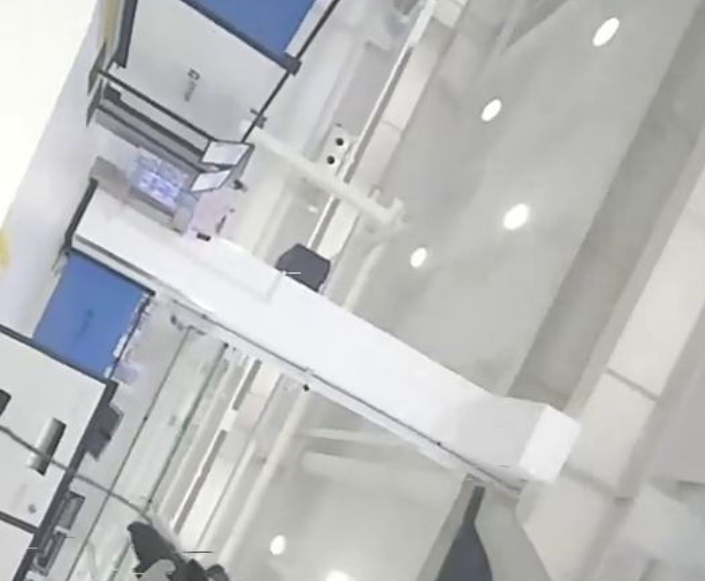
Q1. Can you estimate how far the spot at pixel (462, 385) is from the spot at pixel (651, 203) (meters)?
A1. Roughly 1.97 m in a straight line.

Q2. How far does the spot at pixel (207, 509) lie from the point of view of this shot (meters)?
A2. About 5.70 m.

Q3. Where along the depth axis is the spot at pixel (462, 385), counting from the camera (meters)?
A3. About 4.39 m.

Q4. How far into the scene is the spot at pixel (181, 274), counting from the camera (meters)?
A4. That's 3.92 m.

Q5. whats closer to the camera the spot at pixel (497, 192) or the spot at pixel (506, 428)
A5. It's the spot at pixel (506, 428).

Q6. the spot at pixel (67, 212) further from lens than the spot at pixel (651, 203)
A6. No

Q7. Could you tell me how far apart the spot at pixel (207, 509) and the spot at pixel (67, 212) really are (meters)?
A7. Estimated: 3.30 m.

